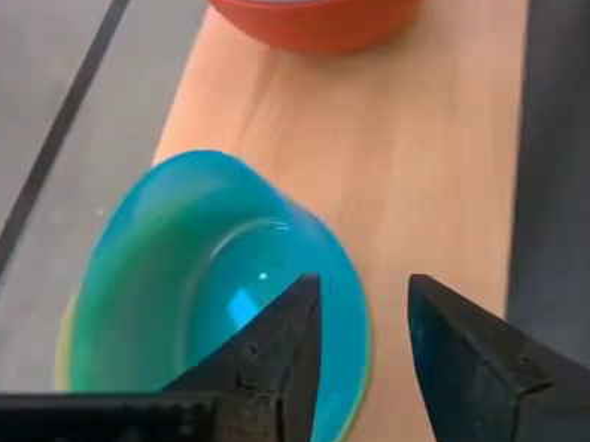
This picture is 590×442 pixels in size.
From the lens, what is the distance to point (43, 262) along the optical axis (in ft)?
4.788

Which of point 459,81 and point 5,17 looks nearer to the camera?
point 459,81

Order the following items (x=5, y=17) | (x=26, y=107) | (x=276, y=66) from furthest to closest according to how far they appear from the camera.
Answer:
(x=5, y=17) → (x=26, y=107) → (x=276, y=66)

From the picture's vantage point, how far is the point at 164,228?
0.596 ft

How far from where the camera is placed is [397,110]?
0.837ft

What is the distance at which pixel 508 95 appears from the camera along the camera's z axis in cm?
24.2

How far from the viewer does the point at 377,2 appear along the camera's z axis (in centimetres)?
21.3

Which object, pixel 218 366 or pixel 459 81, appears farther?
pixel 459 81

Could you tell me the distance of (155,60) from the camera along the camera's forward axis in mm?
1630

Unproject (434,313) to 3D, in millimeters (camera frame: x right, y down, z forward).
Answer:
(24, 16, 83)

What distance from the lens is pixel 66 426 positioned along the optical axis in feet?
0.120

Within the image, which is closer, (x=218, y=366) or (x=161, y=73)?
(x=218, y=366)

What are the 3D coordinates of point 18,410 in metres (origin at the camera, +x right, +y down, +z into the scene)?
(-0.020, 0.014, 0.036)

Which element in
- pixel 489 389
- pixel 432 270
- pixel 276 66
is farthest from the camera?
pixel 276 66

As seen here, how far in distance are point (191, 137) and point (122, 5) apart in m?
1.736

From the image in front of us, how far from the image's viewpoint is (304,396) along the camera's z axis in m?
0.078

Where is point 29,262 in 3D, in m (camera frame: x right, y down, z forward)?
(-0.786, 0.123, 1.472)

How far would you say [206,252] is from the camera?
20.1cm

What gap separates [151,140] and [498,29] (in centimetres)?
138.6

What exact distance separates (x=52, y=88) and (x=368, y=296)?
177.5 centimetres

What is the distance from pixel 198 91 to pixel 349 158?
0.106 m

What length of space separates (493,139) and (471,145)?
0.011 metres

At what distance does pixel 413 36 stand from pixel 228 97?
0.113 metres
